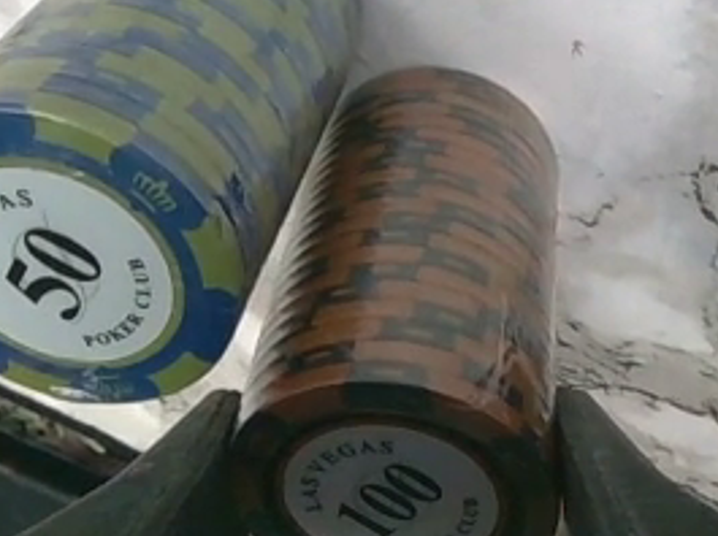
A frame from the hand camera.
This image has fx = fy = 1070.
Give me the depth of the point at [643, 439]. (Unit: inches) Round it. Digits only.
8
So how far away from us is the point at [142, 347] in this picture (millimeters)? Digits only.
120
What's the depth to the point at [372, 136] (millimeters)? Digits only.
153
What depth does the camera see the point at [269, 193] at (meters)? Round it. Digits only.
0.12
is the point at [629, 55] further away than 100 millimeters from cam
yes
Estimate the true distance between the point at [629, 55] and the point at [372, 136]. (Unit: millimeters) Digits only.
41
